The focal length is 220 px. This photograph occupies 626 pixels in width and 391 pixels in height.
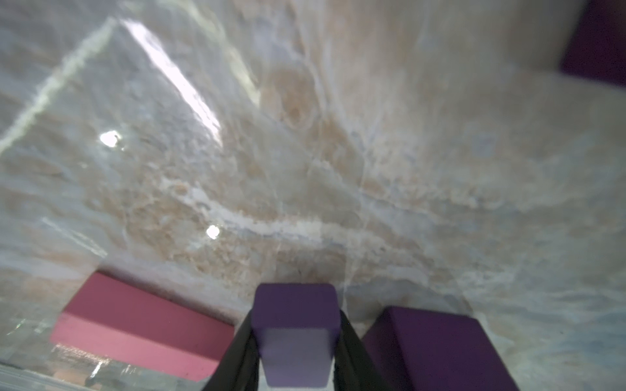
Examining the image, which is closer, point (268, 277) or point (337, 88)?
point (337, 88)

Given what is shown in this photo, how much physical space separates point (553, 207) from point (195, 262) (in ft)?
0.374

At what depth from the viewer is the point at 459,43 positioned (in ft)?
0.136

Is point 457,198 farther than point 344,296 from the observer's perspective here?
No

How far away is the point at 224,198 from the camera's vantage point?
6.2 centimetres

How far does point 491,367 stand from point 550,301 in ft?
0.139

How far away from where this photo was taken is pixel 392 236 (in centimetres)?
7.1

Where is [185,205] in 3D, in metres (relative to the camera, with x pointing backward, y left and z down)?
(-0.064, 0.033, 0.003)

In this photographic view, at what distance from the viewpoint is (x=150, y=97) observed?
0.047 meters

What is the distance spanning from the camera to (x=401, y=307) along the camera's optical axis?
0.089 meters

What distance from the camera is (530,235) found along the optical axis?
70 millimetres

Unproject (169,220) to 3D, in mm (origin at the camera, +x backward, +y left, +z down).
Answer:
(-67, 40, 7)

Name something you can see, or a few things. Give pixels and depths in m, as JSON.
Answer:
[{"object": "pink block", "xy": [135, 325], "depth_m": 0.079}, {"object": "darker purple block", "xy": [437, 348], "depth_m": 0.080}]

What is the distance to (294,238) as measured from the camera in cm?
7.1

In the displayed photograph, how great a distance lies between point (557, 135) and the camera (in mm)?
51

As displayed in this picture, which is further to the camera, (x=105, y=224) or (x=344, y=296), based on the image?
(x=344, y=296)

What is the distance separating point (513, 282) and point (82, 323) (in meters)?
0.157

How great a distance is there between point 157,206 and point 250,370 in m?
0.058
